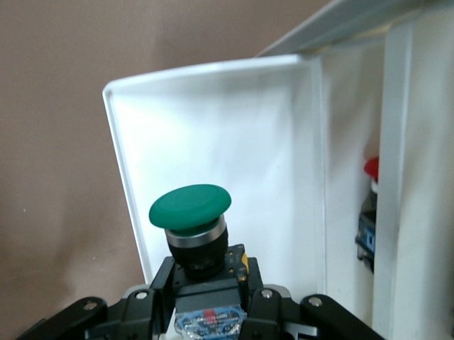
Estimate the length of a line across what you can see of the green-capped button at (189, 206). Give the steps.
True span ≈ 3.9 cm
Endpoints: (150, 221), (227, 193)
Apparent span = √((227 − 150)² + (221 − 193)²) = 82 px
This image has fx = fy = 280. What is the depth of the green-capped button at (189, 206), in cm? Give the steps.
Depth = focal length × true span / apparent span = 280 × 3.9 / 82 = 13.3 cm
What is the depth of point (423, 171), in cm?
11.1
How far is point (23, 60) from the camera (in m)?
0.270
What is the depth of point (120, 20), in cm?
27.2
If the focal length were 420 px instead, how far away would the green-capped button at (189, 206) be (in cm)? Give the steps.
Depth = focal length × true span / apparent span = 420 × 3.9 / 82 = 20.0 cm
